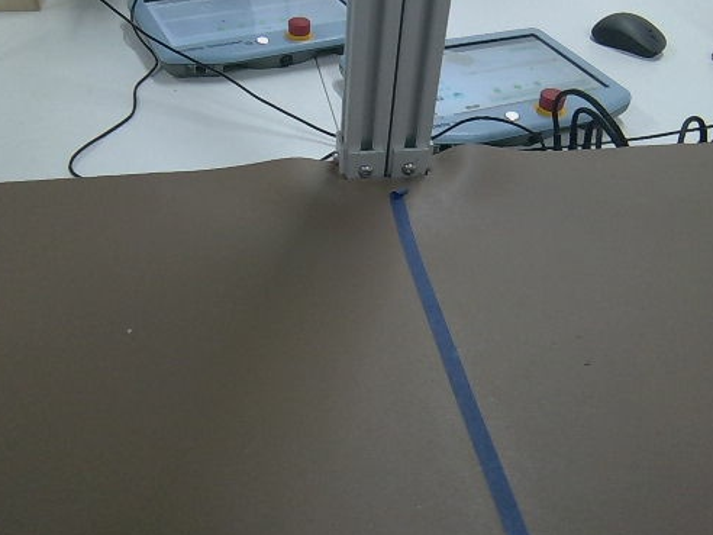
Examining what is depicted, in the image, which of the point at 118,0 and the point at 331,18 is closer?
the point at 331,18

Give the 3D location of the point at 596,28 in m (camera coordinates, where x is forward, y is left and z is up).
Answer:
(0.927, -0.336, 0.335)

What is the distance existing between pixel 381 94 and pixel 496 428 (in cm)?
23.3

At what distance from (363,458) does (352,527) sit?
0.034 metres

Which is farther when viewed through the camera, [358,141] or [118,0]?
[118,0]

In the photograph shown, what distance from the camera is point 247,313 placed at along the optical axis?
38.1 cm

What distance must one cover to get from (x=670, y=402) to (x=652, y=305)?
0.073 meters

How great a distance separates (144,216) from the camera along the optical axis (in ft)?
1.461

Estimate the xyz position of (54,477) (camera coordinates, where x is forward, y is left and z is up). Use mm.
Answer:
(302, 133, -93)

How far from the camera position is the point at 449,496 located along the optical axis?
0.301 metres

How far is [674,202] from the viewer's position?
480 mm

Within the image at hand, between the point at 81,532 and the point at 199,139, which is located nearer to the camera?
the point at 81,532

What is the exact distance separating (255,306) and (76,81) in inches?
21.33

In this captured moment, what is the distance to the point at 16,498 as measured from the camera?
0.295 meters

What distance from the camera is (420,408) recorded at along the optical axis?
0.336m

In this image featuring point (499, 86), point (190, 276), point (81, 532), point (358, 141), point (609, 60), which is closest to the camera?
point (81, 532)

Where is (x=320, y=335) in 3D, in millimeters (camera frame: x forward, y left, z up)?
(371, 19, -37)

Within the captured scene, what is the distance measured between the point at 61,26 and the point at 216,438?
0.779 m

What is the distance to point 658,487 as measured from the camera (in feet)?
1.008

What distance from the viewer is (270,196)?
466mm

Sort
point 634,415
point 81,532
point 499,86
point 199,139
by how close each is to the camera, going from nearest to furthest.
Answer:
point 81,532, point 634,415, point 199,139, point 499,86

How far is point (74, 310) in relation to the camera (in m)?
0.378

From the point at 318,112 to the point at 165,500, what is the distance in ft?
1.774
